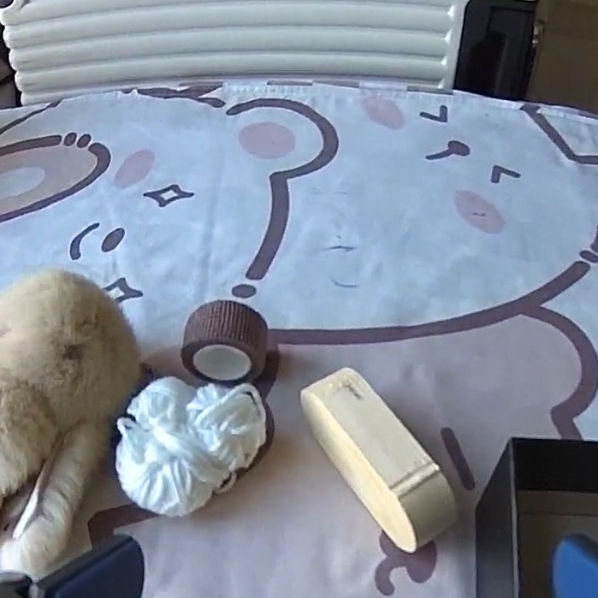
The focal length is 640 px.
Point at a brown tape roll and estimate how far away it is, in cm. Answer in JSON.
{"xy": [228, 343], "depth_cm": 31.1}
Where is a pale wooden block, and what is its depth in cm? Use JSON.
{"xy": [381, 467], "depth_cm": 26.8}
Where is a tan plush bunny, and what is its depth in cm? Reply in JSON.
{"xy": [17, 407], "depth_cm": 25.5}
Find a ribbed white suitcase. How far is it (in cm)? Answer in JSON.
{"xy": [257, 5], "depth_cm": 46.5}
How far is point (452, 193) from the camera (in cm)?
44.5
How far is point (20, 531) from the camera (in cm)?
25.7
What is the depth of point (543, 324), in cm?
37.4
